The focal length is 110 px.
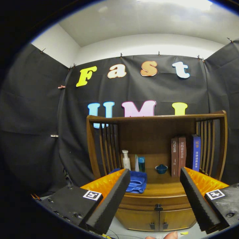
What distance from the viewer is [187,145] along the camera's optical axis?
1.804 ft

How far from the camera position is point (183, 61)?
3.235ft

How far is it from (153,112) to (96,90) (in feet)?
2.25

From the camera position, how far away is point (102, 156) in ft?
1.64

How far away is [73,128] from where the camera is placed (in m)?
1.18

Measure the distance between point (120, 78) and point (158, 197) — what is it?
1209 millimetres

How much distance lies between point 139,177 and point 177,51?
1.68 meters

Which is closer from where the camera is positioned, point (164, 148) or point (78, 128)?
point (164, 148)

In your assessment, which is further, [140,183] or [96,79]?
[96,79]

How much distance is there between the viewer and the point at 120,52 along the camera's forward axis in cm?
127.8

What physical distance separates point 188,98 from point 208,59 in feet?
2.51

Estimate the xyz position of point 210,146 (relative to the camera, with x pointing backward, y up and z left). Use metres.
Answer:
(-0.368, -0.150, -0.422)

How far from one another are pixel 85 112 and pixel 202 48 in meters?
1.99

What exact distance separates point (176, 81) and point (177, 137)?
80.2cm

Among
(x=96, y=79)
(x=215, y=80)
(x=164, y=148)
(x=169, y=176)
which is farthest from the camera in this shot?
(x=96, y=79)

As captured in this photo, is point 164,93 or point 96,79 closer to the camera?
point 164,93

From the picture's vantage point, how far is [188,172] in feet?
0.33

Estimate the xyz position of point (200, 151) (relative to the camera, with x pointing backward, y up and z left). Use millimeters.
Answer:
(-463, -214, -447)

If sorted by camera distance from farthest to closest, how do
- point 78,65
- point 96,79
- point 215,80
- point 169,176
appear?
point 78,65
point 96,79
point 215,80
point 169,176

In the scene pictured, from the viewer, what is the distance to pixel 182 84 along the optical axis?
3.078ft

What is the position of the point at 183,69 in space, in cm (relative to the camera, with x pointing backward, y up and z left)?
(-96.3, 68.6, -66.4)

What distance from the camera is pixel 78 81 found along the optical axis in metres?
1.28

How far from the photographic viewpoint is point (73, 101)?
48.40 inches
